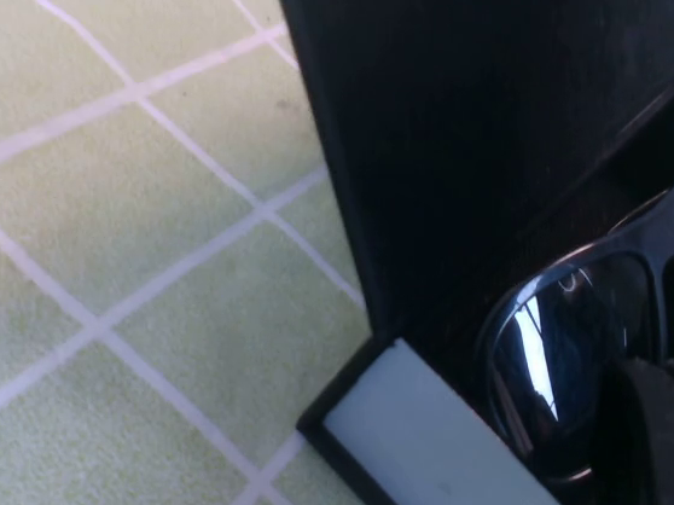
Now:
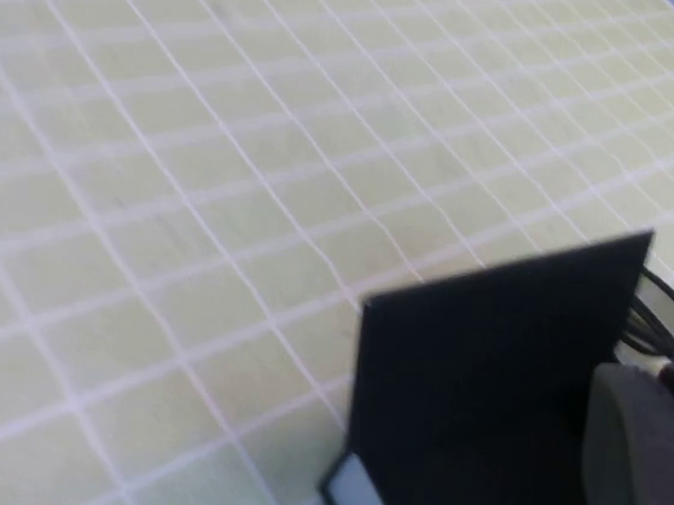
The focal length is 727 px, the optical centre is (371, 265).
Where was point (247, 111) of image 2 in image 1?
out of view
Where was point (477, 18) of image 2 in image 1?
out of view
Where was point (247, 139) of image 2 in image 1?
out of view
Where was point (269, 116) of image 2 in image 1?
out of view
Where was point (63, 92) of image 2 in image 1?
out of view
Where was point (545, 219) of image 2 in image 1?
out of view
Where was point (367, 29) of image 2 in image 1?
out of view
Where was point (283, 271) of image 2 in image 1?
out of view
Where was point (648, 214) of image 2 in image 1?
out of view
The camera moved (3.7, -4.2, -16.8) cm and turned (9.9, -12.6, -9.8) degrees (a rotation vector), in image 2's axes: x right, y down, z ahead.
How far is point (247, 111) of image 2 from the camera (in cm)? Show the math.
Match in image 1: out of view, so can't triangulate
Depth by eye ≈ 45.5 cm
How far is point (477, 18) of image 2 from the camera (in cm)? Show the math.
Match in image 1: out of view, so can't triangulate
Depth by eye ≈ 64.9 cm
